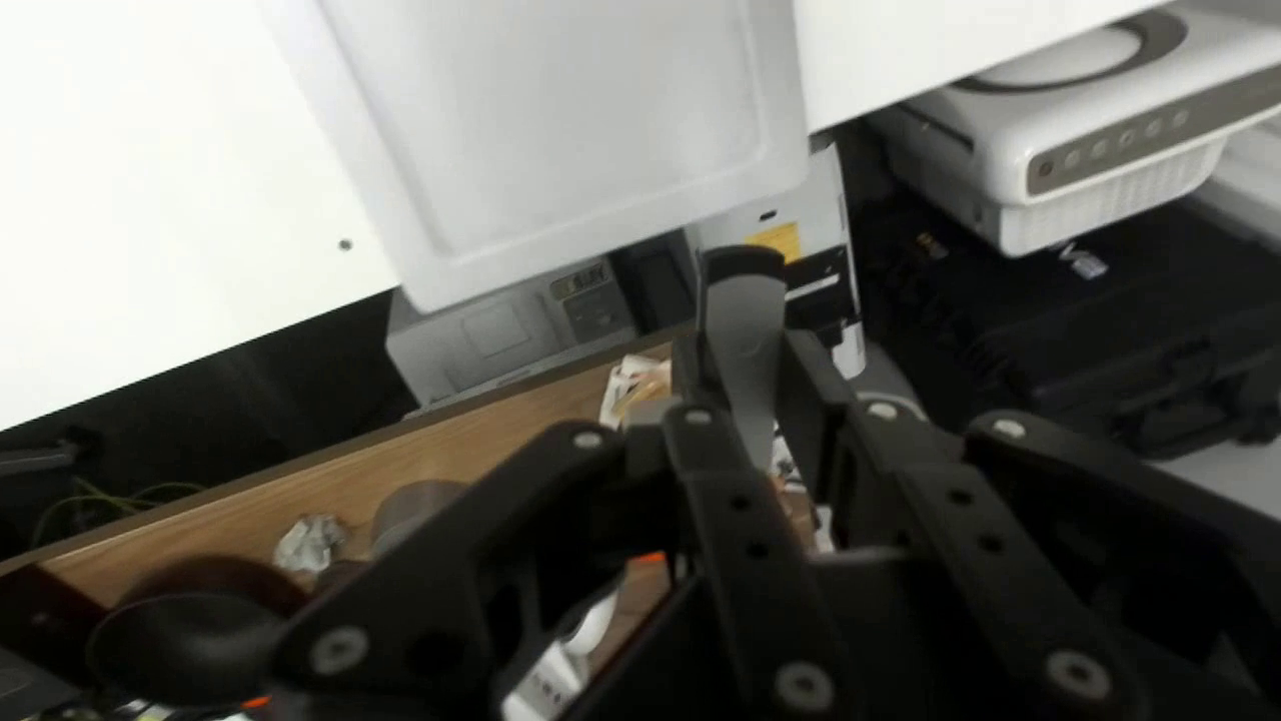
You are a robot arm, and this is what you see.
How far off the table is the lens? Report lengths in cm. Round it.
approximately 45 centimeters
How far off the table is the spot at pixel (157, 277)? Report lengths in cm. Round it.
approximately 0 centimeters
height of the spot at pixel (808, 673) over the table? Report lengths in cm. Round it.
approximately 41 centimeters
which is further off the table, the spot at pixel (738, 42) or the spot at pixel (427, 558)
the spot at pixel (427, 558)
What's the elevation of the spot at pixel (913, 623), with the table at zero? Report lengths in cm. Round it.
approximately 40 centimeters
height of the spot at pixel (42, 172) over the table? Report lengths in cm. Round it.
approximately 0 centimeters
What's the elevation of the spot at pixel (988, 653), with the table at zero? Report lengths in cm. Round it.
approximately 41 centimeters
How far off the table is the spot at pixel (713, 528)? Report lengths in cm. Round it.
approximately 39 centimeters
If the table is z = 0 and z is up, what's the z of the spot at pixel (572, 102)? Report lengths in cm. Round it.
approximately 16 centimeters
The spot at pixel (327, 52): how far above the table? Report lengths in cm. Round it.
approximately 17 centimeters
